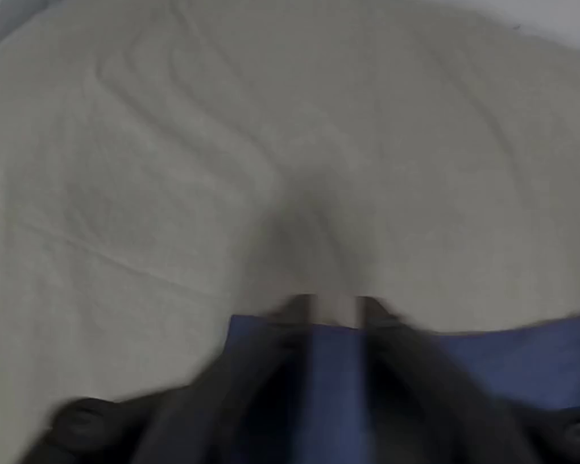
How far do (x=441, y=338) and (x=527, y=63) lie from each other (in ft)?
1.960

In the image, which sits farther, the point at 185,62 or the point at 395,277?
the point at 185,62

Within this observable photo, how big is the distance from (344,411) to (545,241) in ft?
0.833

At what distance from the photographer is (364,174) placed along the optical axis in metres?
0.301

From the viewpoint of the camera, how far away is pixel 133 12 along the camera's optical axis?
18.90 inches

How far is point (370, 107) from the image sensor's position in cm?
35.4

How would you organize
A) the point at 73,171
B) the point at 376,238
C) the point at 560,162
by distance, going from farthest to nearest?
1. the point at 560,162
2. the point at 73,171
3. the point at 376,238

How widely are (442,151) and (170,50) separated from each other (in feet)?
1.316

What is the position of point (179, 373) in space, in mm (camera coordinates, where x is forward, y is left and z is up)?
(215, 79, -103)

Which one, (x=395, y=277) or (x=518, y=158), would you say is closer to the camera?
(x=395, y=277)

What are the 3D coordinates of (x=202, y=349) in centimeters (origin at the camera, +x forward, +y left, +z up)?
(22.4, 6.4, -8.6)

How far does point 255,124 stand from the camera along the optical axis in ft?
1.087

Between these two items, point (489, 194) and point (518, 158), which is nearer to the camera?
point (489, 194)

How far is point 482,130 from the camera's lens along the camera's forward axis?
0.345 m

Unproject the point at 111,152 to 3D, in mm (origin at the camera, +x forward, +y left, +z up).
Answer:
(306, 190, 73)

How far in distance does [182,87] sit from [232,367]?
0.369m

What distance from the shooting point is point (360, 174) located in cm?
30.2

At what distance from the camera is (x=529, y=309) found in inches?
9.12

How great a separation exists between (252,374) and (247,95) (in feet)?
1.124

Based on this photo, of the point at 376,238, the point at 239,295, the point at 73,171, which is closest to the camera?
the point at 239,295

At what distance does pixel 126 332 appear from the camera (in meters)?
0.226

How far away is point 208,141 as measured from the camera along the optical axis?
12.43 inches

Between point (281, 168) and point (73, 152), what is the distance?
23.4cm
